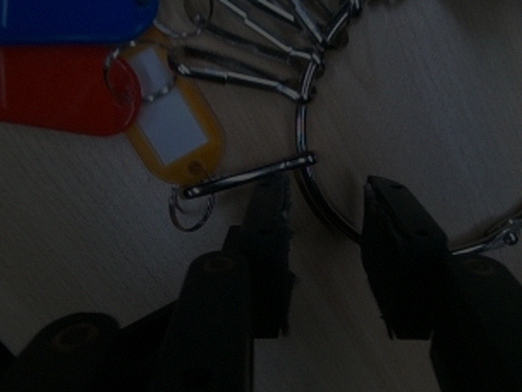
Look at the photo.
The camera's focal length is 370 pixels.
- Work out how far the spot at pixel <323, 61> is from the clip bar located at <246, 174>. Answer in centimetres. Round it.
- around 4 centimeters
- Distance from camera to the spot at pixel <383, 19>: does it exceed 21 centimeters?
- no
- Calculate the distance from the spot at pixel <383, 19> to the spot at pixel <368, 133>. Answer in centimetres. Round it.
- around 3 centimeters
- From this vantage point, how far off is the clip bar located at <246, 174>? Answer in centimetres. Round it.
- around 11 centimeters
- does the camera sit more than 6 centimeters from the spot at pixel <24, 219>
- yes
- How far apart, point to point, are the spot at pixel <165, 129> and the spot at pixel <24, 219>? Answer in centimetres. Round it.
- around 5 centimeters
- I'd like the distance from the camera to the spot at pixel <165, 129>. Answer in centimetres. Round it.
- around 11 centimeters
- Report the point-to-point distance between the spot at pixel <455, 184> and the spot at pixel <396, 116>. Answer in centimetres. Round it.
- around 3 centimeters
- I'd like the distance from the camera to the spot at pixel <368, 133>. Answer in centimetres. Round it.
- around 11 centimeters
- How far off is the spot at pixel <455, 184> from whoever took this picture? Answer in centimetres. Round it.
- around 11 centimeters
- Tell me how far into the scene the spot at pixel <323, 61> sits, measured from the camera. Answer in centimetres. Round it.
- around 10 centimeters
